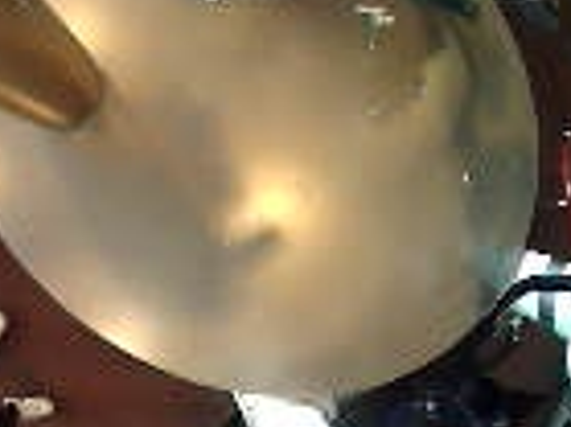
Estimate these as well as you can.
Depth comparison between the surface at (240, 67) and the surface at (71, 211): which is farther?
=> The surface at (240, 67) is the farther one.
What's the distance to the surface at (154, 104) from the camera position?
=> The camera is 0.313 m from the surface at (154, 104).
The surface at (71, 211) and the surface at (154, 80): distance?
=> The distance is about 0.177 m.
